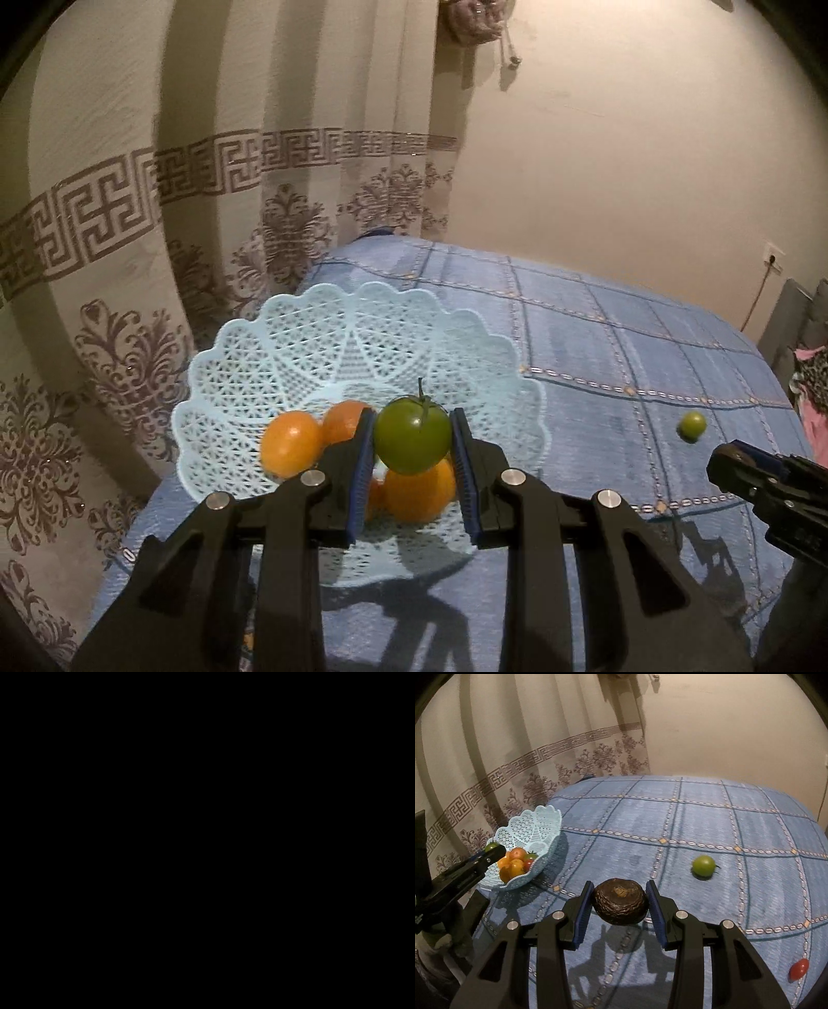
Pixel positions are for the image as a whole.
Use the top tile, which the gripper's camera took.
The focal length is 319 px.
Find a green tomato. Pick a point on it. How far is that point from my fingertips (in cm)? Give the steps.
Where the fingertips would meet: at (410, 422), depth ≈ 13.1 cm
Green tomato: at (412, 435), depth ≈ 10.2 cm
Forward = object depth - fingertip depth = 10.2 - 13.1 = -2.9 cm
Right of the fingertips ≈ 0.1 cm
Down from the fingertips ≈ -0.3 cm
Distance = sqrt(forward^2 + right^2 + down^2) = sqrt((-2.9)^2 + 0.1^2 + (-0.3)^2) = 2.9 cm
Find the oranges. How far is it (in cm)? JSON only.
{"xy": [290, 442], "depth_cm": 16.2}
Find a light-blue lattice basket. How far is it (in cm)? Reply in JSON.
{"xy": [332, 337], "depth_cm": 25.1}
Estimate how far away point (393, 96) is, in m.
0.472
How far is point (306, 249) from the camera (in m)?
0.383
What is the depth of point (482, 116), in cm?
85.7
